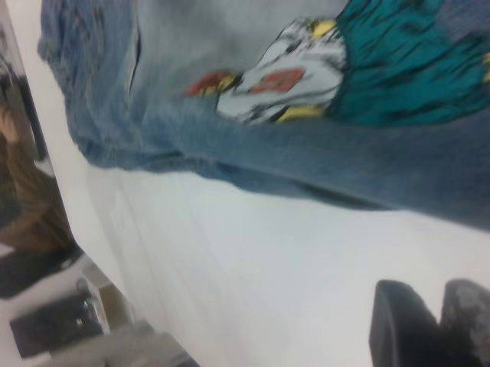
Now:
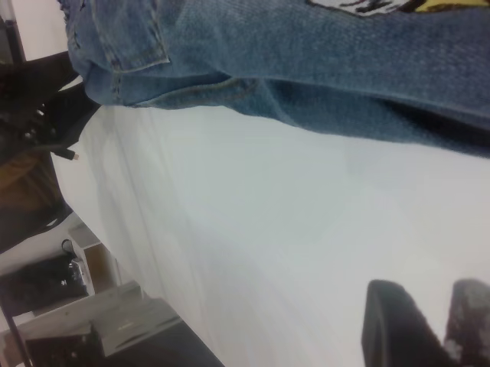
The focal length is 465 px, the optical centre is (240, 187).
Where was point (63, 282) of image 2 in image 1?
[79, 321]
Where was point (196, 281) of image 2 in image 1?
[195, 315]
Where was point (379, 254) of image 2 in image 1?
[334, 284]
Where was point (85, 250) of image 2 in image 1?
[99, 289]
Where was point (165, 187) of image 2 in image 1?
[163, 229]
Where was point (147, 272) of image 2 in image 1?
[152, 308]
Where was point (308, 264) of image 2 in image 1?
[283, 295]
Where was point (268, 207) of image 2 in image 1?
[247, 245]
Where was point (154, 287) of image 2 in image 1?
[159, 322]
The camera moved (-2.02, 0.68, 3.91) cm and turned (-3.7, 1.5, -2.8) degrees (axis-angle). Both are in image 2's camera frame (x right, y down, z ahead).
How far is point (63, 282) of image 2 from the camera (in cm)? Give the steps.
In image 1: (79, 321)
Lens distortion: small
With the camera's turn undone = (79, 321) rotated by (3.7, -1.5, 2.8) degrees = (62, 282)
Shift in x = 62 - 63 = -1 px, too small to triangulate
Estimated depth ≈ 321.0 cm
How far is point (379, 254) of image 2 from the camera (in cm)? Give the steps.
In image 1: (334, 284)
Lens distortion: small
With the camera's turn undone = (334, 284) rotated by (3.7, -1.5, 2.8) degrees = (316, 257)
Shift in x = 316 - 379 = -63 px
Pixels from centre = 316 - 240 = 76 px
Depth = (focal length * move right - pixels from centre * move ahead) / shift = (465 * (-2.02) - 76 * 3.91) / (-63) = (-939.3 - 297.16) / (-63) = -1236.46 / (-63) = 19.6 cm
